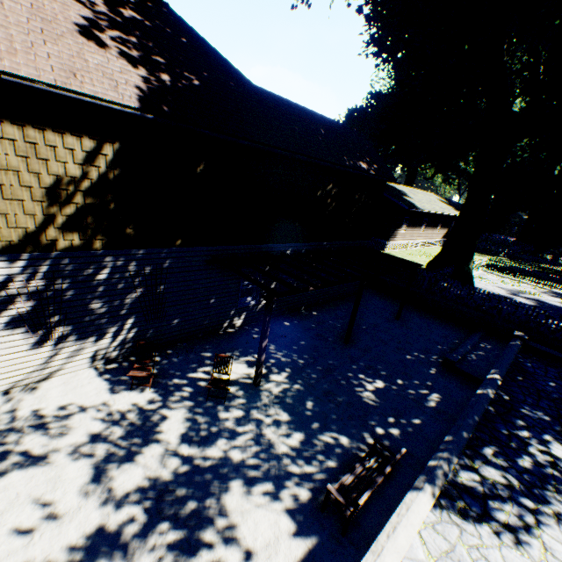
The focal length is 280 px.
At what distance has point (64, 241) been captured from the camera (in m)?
6.70

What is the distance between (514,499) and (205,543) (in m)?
5.75

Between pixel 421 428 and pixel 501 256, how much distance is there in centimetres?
3920

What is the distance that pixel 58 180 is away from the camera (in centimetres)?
624

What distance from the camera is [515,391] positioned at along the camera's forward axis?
8.73 metres

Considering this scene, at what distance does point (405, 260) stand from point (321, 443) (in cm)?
1041

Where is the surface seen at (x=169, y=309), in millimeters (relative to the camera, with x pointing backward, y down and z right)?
(-9211, 935, -3670)

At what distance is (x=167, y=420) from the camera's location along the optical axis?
22.7 feet

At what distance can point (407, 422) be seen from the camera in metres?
8.14

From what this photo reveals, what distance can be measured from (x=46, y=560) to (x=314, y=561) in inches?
165

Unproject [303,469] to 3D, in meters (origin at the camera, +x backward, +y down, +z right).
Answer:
(-6.30, 4.22, 0.50)

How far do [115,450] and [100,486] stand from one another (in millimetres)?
767

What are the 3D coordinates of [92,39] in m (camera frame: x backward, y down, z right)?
(-6.91, -5.95, -4.63)

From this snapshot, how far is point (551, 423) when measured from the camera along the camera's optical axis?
24.9 ft

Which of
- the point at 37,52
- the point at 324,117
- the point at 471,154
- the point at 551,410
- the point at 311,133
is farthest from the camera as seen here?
the point at 471,154

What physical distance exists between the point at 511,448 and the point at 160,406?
8.55 metres

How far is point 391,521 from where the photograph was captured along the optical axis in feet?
14.3

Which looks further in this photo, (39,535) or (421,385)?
(421,385)

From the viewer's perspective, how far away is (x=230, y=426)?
705 centimetres

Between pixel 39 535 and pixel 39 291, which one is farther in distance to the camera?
pixel 39 291

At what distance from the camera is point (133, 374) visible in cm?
742

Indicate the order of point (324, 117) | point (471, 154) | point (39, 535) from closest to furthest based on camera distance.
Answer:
point (39, 535), point (324, 117), point (471, 154)

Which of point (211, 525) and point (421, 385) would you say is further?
point (421, 385)
